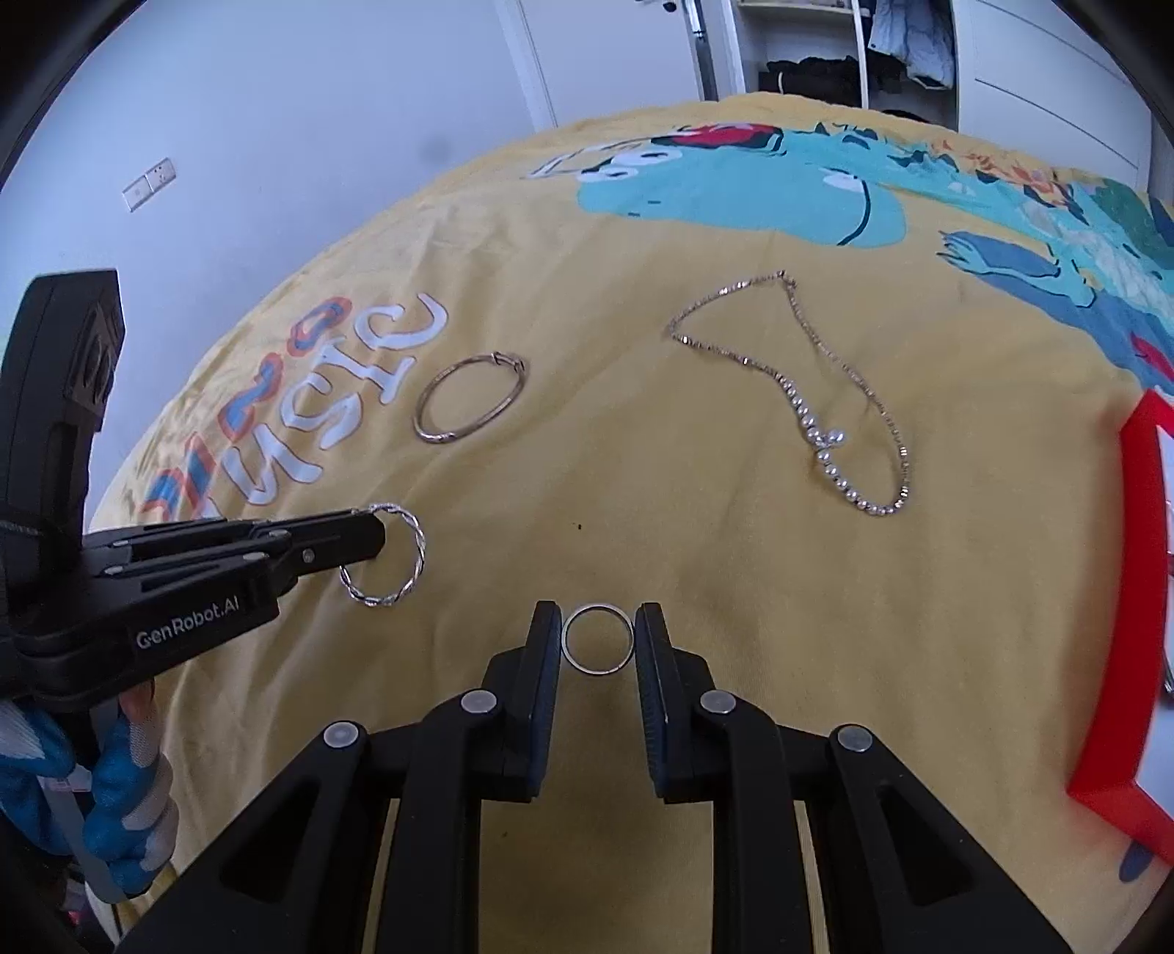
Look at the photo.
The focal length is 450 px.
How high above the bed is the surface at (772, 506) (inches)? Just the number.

0.0

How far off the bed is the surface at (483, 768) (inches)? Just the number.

2.6

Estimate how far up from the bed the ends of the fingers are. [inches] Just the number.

0.6

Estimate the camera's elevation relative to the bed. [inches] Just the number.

5.5

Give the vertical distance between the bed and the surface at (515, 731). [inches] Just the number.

2.4

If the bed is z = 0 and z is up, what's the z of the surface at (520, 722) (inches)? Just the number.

2.4

